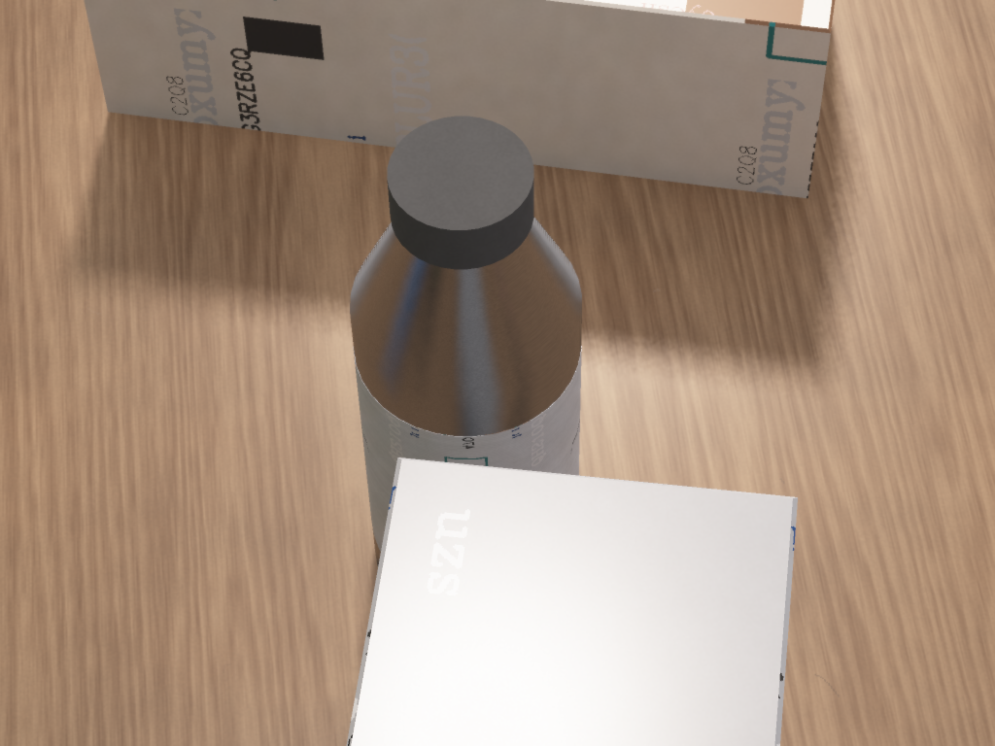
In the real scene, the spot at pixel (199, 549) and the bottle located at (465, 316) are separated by 14 centimetres, point to point.
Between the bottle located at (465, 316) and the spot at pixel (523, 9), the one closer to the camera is the bottle located at (465, 316).
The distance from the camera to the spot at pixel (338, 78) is 69 centimetres.
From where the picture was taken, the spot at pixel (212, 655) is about 62 centimetres away.
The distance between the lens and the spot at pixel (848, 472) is 65 centimetres.
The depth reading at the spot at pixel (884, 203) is 70 centimetres.
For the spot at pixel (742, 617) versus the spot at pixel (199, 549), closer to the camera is the spot at pixel (742, 617).
